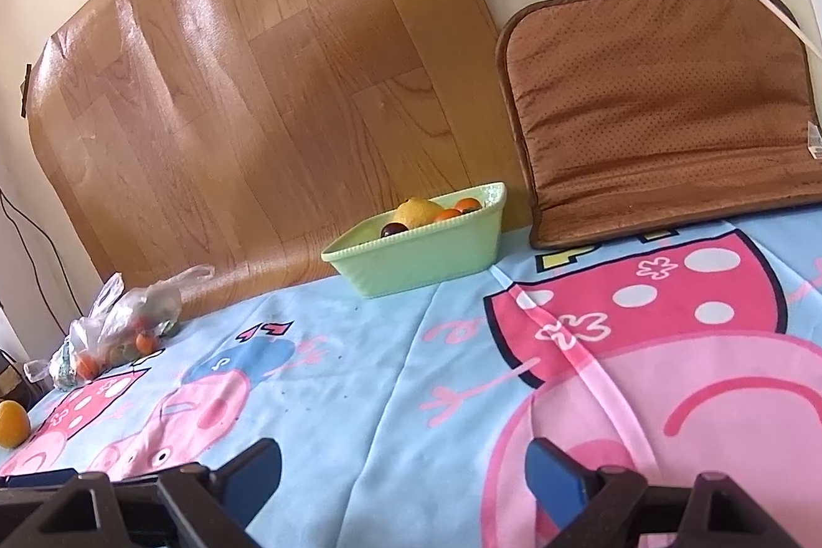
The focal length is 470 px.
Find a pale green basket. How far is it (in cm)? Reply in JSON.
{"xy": [459, 246], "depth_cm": 37.8}
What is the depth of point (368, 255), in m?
0.395
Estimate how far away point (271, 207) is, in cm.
58.0
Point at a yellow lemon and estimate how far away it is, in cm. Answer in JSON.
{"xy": [9, 420], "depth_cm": 43.8}
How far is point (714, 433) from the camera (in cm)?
14.9
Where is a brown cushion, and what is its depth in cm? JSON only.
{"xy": [659, 106], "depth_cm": 38.9}
